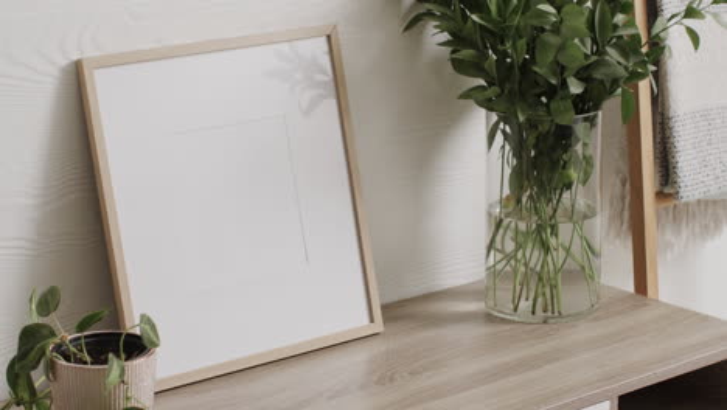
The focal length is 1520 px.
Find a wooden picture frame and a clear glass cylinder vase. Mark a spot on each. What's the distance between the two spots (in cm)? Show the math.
Wooden picture frame: at (118, 194), depth ≈ 183.8 cm
Clear glass cylinder vase: at (542, 218), depth ≈ 200.9 cm
Offset across the image ≈ 53.5 cm
Depth offset = 200.9 - 183.8 = 17.1 cm
Straight-line distance = √(offset across the image² + depth offset²) = √(53.5² + 17.1²) = 56.2 cm
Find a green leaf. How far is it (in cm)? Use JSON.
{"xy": [33, 345], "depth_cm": 163.4}
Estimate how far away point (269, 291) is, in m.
1.933
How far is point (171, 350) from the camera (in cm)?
187.0
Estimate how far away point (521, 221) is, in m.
2.026
